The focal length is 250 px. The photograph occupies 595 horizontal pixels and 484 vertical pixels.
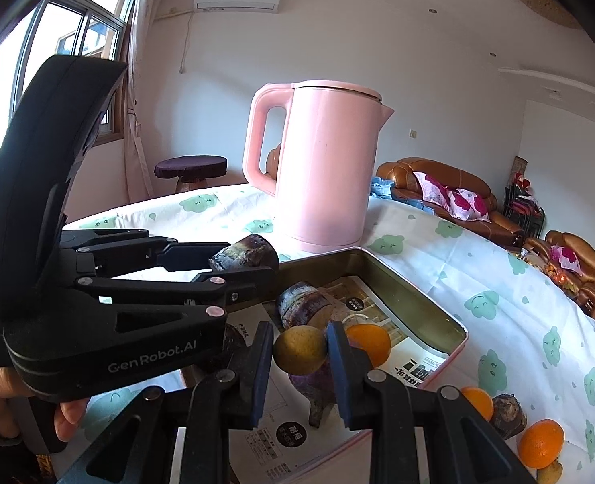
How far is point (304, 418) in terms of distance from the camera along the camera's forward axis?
0.13 m

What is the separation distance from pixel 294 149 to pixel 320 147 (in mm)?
39

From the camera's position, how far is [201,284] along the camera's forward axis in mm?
101

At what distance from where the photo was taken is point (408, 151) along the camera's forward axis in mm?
2562

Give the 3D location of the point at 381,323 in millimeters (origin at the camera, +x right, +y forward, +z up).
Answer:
(81, 219, -77)

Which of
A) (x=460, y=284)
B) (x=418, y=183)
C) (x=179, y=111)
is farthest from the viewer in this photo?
(x=418, y=183)

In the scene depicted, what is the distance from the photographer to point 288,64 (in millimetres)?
1933

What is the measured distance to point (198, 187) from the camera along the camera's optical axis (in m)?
1.81

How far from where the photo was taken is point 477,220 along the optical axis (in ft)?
7.30

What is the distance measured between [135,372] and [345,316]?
197mm

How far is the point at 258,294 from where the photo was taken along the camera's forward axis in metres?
0.14

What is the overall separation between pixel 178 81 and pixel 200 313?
2545mm

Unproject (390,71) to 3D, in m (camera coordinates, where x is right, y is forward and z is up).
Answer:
(1.002, 2.095, 1.902)

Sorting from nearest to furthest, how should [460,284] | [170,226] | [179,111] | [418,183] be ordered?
[460,284] → [170,226] → [179,111] → [418,183]

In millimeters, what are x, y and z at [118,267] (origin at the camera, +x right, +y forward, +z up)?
(-103, 114, -12)

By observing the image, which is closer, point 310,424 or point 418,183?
point 310,424

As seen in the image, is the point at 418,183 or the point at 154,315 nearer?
the point at 154,315

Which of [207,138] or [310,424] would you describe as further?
[207,138]

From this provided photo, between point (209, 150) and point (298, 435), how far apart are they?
2437 millimetres

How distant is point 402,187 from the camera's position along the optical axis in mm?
2253

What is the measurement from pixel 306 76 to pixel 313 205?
2.33 meters

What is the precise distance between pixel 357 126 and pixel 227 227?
238mm

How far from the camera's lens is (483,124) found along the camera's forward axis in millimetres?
2514
